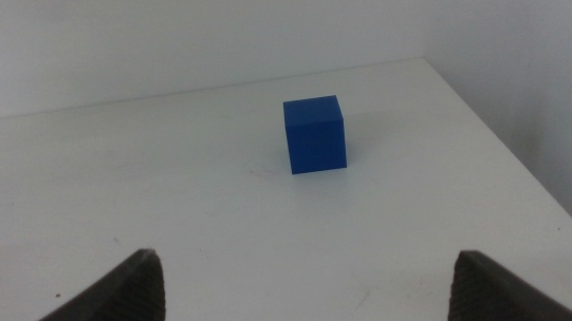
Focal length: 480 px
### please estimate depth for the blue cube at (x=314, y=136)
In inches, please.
16.3 inches

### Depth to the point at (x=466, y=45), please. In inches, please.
24.8 inches

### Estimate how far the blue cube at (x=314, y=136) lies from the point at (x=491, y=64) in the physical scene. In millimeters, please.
357 millimeters

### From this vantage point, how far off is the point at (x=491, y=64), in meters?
0.645 meters

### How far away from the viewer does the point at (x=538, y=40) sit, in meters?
0.589 meters

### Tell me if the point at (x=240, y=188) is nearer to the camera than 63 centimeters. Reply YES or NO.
YES

